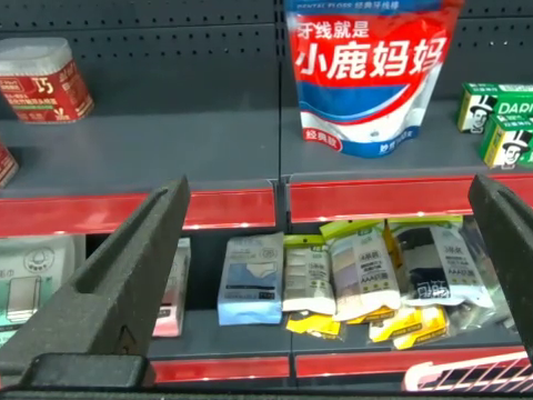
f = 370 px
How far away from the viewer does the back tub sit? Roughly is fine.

41 centimeters

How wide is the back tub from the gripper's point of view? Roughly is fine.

9 centimeters

